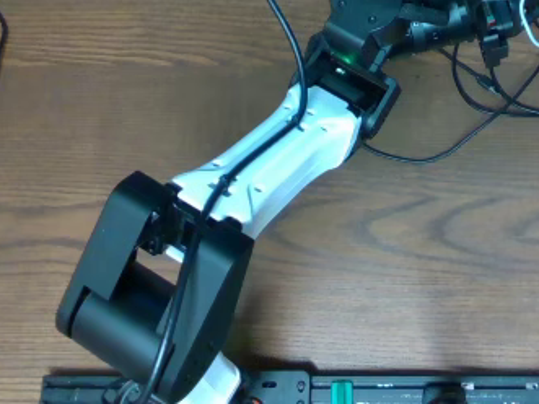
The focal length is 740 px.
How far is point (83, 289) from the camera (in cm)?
46.2
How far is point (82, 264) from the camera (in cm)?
46.2
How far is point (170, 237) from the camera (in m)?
0.488
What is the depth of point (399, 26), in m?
0.585
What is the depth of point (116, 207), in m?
0.455
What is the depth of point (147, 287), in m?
0.475
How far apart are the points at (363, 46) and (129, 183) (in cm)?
19.9
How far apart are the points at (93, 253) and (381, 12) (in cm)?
26.0
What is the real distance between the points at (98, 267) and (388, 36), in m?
0.269
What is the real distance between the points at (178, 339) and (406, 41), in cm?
30.6
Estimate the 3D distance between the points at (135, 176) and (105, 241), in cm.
4.3
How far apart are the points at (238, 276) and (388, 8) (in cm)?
22.4
